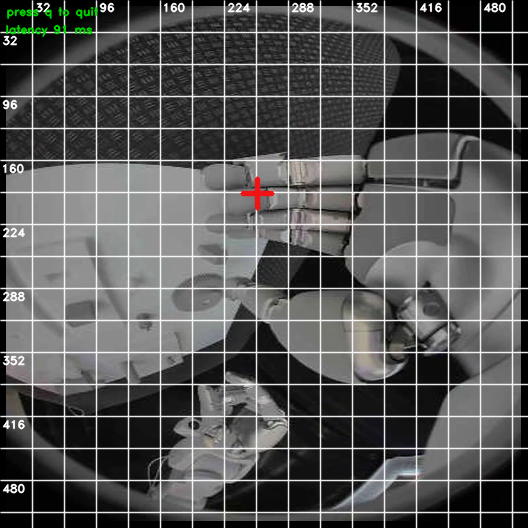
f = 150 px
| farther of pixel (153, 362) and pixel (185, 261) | Pixel (153, 362) |
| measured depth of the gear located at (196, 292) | 16 cm |
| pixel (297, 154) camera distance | 13 cm |
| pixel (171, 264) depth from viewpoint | 13 cm |
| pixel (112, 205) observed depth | 7 cm |
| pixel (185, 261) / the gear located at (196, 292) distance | 4 cm |
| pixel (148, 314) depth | 15 cm |
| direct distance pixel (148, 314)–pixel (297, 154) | 23 cm |
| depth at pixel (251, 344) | 112 cm |
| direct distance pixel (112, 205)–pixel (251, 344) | 130 cm |
